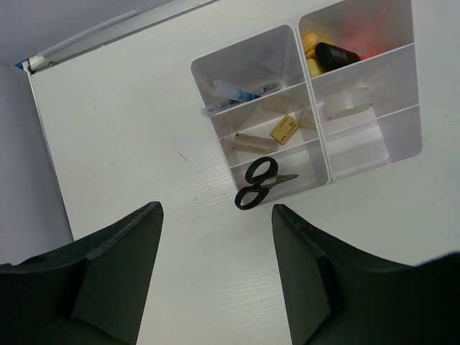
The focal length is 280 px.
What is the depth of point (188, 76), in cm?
38.6
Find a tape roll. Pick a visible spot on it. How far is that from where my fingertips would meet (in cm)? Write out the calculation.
Where the fingertips would meet: at (216, 209), depth ~ 14.9 cm
Tape roll: at (345, 100), depth ~ 31.4 cm
Forward = object depth - fingertip depth = 31.4 - 14.9 = 16.5 cm
Right of the fingertips ~ 13.8 cm
Down from the fingertips ~ -10.3 cm
Straight-line distance = sqrt(forward**2 + right**2 + down**2) = sqrt(16.5**2 + 13.8**2 + (-10.3)**2) = 23.8 cm
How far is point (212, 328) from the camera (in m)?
0.377
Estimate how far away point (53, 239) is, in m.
0.408
